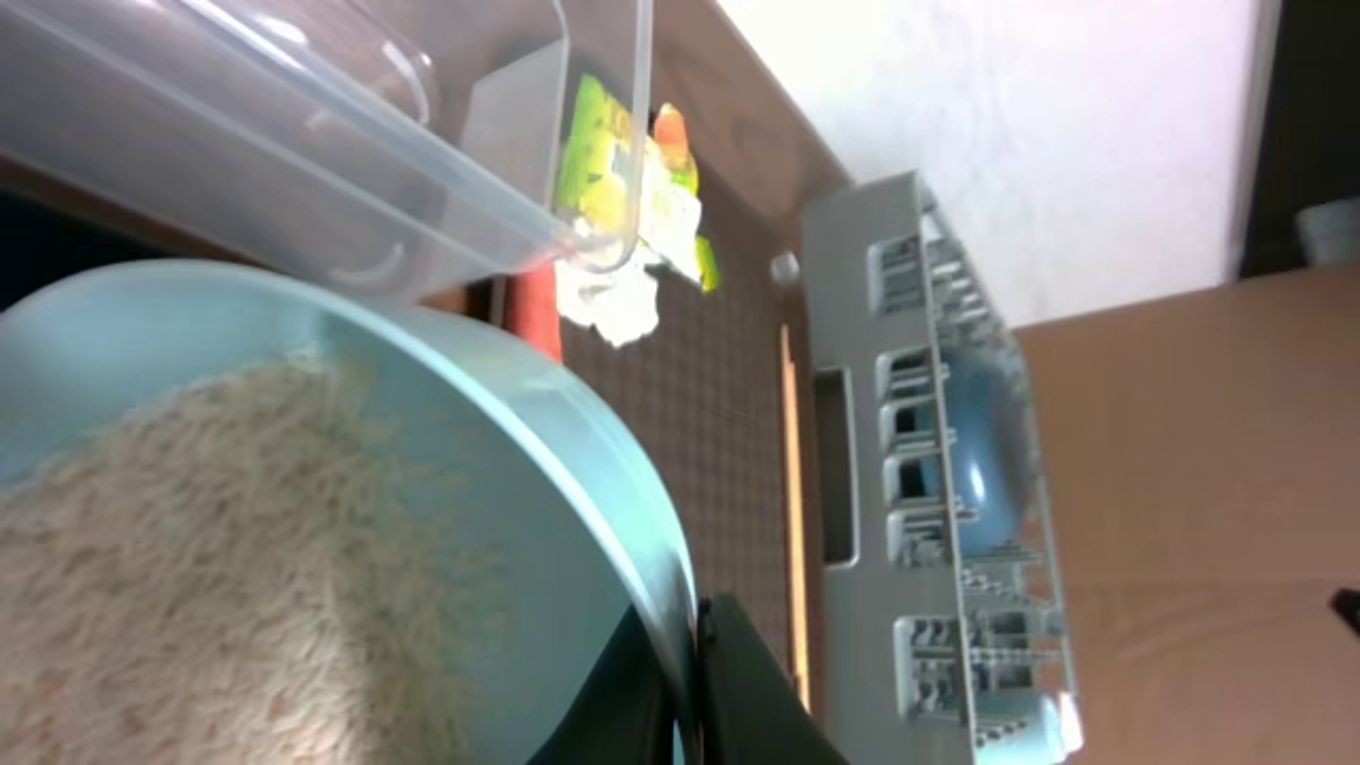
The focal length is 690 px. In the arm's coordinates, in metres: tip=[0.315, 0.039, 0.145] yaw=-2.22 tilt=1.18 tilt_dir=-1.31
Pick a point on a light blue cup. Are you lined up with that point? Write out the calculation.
Light blue cup: pixel (139, 328)
Spot straight below the gripper: (323, 628)
Error right in the image ≈ -0.048 m
Error up in the image ≈ 0.047 m
Image right, in the arm's axes = (cos(yaw), sin(yaw)) = (cos(-2.22), sin(-2.22)) = (-0.605, -0.797)
Image up, in the arm's axes = (-sin(yaw), cos(yaw)) = (0.797, -0.605)
Move = error right × image right + error up × image up = -0.048 × (-0.605, -0.797) + 0.047 × (0.797, -0.605) = (0.066, 0.010) m
Target = tip + move = (0.315, 0.039) + (0.066, 0.010) = (0.381, 0.049) m
Length of the move = √(0.066² + 0.010²) = 0.067 m
Lined up (within 0.02 m)? 0.067 ≥ 0.02, so no
